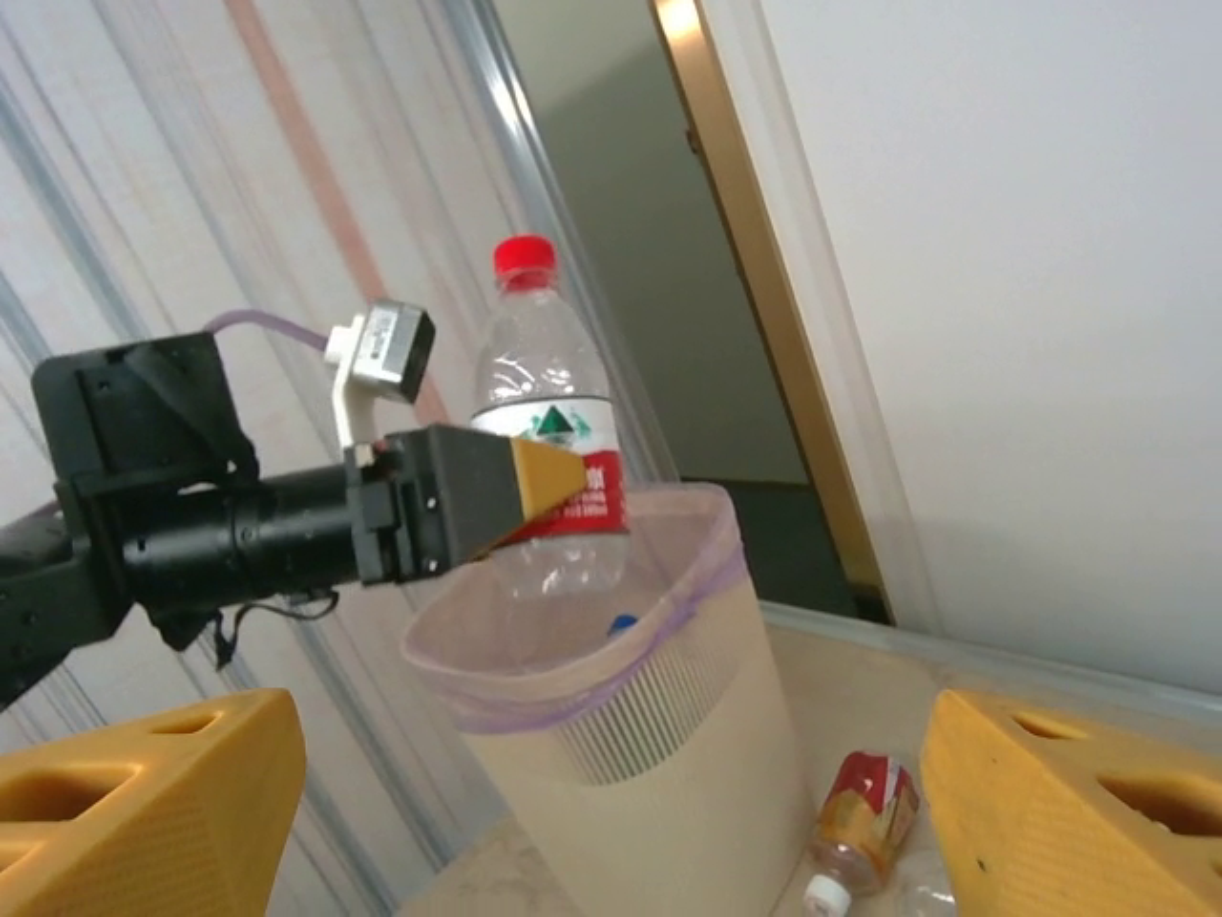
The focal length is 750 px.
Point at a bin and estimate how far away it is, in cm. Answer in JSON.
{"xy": [650, 767], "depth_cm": 50.7}
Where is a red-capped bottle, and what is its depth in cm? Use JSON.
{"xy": [545, 363], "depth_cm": 35.7}
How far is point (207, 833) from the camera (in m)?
0.07
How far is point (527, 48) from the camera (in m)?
2.83
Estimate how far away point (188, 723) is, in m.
0.08
